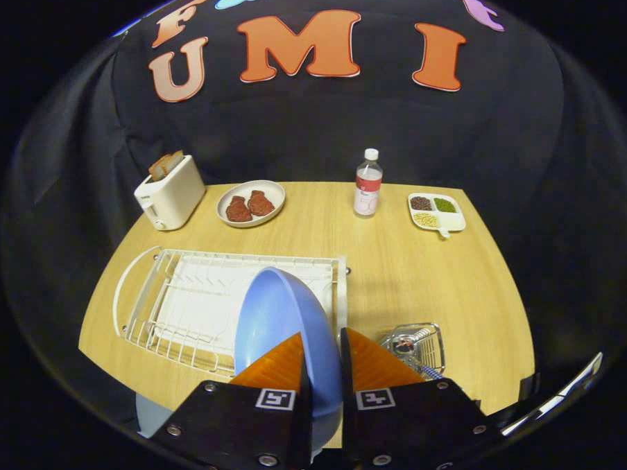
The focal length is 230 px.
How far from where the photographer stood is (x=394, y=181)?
27.24 inches

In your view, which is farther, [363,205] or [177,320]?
[363,205]

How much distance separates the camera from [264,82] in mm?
483

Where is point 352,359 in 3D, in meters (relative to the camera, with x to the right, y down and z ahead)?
(0.019, 0.072, 0.098)

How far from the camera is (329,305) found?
0.39m

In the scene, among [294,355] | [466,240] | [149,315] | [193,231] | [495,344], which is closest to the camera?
[294,355]

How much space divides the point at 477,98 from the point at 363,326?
73.8cm

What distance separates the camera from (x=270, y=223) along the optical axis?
0.56 metres

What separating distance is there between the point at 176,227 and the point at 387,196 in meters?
0.60

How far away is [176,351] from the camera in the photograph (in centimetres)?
31.9

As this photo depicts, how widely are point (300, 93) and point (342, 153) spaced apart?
24.3 centimetres

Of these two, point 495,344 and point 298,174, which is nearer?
point 495,344

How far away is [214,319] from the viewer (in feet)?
1.23

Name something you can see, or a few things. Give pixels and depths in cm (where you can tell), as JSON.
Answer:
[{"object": "white wire dish rack", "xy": [188, 306]}, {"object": "light blue plate", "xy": [277, 319]}, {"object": "white toaster", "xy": [170, 195], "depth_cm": 50.1}, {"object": "water bottle", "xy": [367, 184]}, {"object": "small wire basket", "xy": [420, 344]}]

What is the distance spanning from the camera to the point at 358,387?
0.07 metres

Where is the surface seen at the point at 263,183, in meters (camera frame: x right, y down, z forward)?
(-0.151, -0.176, 0.650)

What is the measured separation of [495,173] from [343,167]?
52.5cm

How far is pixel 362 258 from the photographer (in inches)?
18.37
